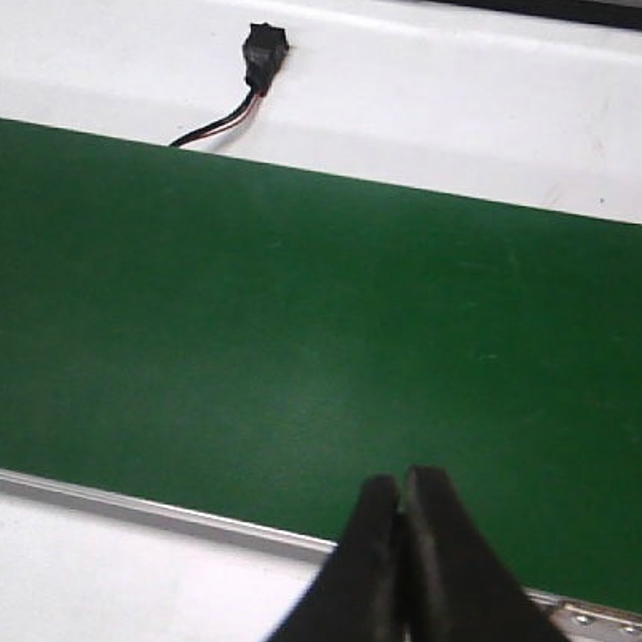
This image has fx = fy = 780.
A grasp on the small black connector located at <265, 47> requires a jaw opening of about 2.2 cm.
The maximum extent of the small black connector located at <265, 47> is roughly 3.7 cm.
